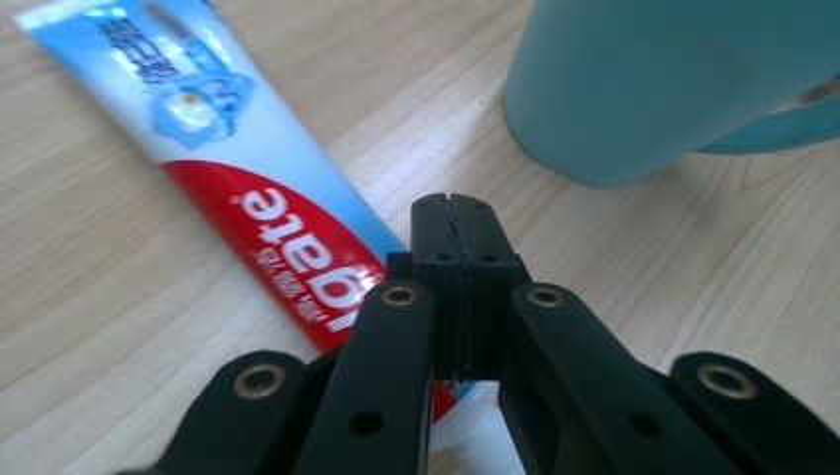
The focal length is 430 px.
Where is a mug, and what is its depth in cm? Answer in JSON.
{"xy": [644, 90], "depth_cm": 11.9}
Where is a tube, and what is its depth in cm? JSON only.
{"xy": [246, 198], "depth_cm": 11.9}
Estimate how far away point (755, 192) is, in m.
0.189
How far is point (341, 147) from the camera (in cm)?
16.0
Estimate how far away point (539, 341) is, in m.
0.065
